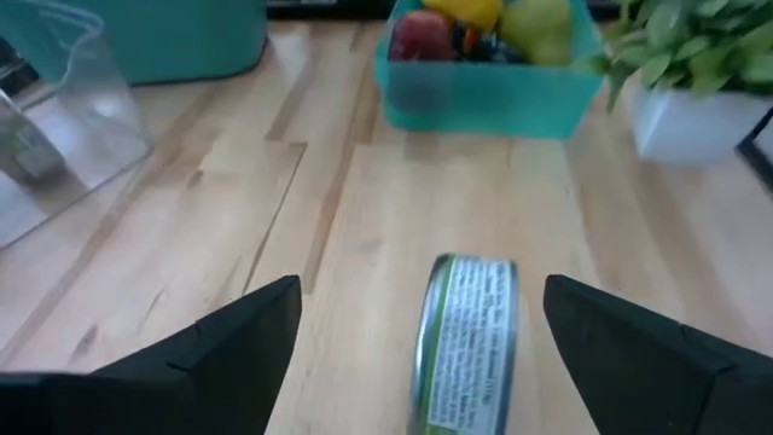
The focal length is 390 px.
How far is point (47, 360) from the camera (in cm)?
22.1
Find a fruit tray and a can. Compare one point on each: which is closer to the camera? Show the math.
Fruit tray: pixel (483, 90), depth ≈ 31.5 cm
Can: pixel (466, 346), depth ≈ 13.7 cm
Comparison: 13.7 < 31.5
Closer: can
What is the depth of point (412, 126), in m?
0.355
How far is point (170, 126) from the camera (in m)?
0.381
